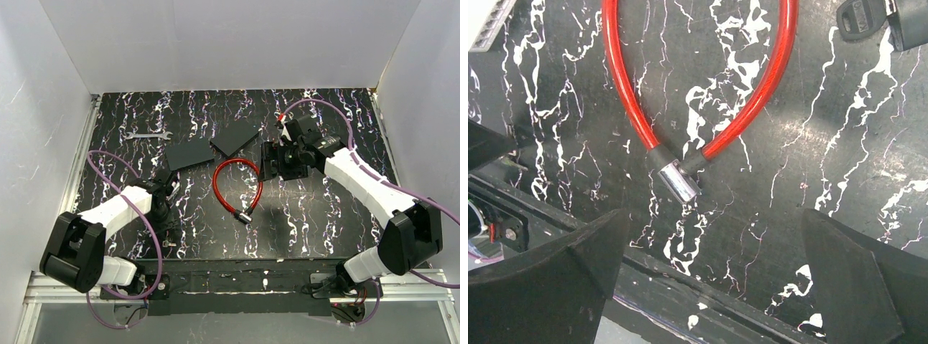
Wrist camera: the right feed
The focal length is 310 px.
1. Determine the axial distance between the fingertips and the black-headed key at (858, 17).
12.2 cm.
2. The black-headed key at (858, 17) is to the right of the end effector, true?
Yes.
